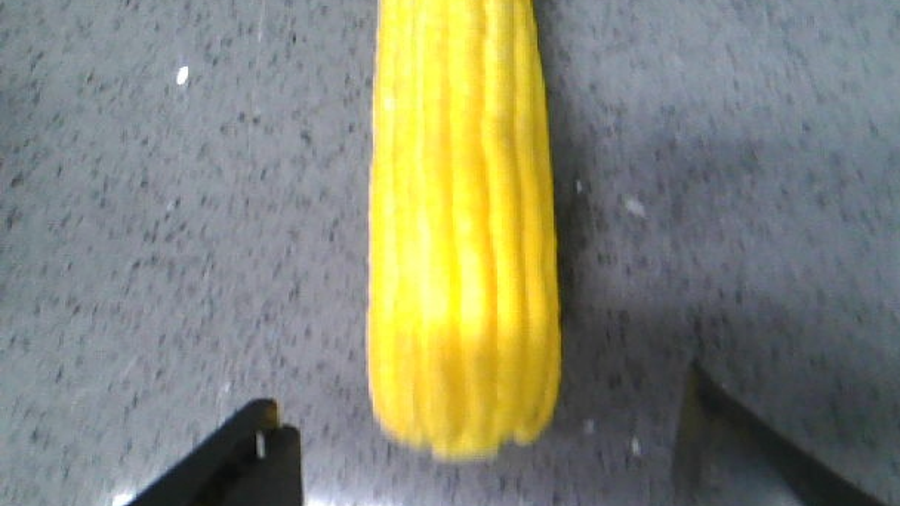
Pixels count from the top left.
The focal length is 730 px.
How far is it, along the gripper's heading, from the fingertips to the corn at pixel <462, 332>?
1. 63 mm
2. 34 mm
1
